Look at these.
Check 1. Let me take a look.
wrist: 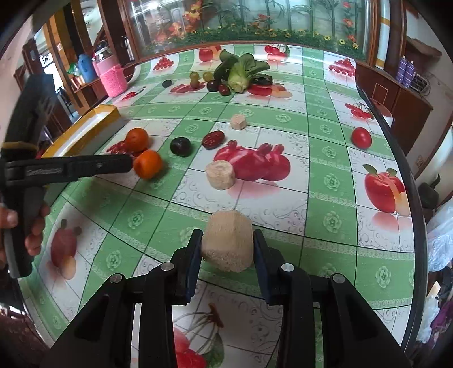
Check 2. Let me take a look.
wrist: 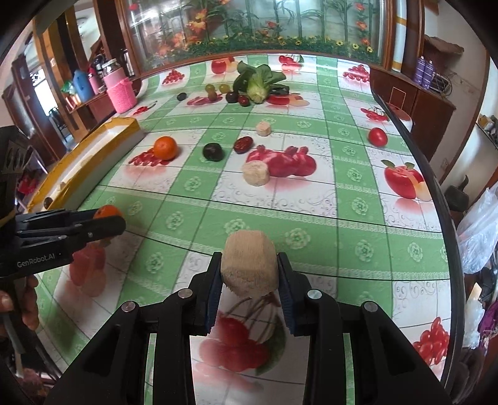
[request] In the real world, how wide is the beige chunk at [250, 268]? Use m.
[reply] 0.032 m.
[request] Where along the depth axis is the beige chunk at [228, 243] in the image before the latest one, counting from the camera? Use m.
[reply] 0.099 m.
